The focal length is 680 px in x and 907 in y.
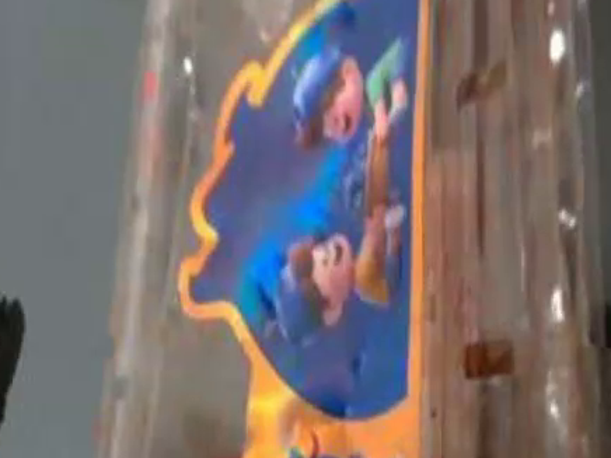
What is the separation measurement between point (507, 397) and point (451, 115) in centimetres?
3.8

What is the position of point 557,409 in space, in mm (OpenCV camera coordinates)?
(38, 21, 104)

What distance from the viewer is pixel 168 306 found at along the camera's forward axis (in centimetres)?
15.0

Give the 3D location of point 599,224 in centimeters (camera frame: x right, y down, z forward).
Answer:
(5.5, 0.0, 13.3)

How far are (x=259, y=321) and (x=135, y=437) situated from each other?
0.121ft

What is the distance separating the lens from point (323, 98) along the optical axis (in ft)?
0.46

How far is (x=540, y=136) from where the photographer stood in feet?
0.38

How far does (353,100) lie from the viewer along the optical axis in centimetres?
13.4

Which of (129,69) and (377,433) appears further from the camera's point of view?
(129,69)

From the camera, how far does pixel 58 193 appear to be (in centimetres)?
22.5

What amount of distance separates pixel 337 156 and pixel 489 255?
33 millimetres

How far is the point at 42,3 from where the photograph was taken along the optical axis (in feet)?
0.83

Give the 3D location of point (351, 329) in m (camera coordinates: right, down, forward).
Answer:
(0.008, 0.014, 0.121)

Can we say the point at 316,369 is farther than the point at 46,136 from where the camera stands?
No

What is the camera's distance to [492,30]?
124 millimetres

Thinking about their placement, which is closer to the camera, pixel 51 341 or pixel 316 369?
pixel 316 369

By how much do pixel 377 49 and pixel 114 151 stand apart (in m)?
0.11

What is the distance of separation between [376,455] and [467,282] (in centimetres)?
2.6

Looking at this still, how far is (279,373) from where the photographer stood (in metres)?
0.13

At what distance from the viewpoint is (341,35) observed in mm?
140
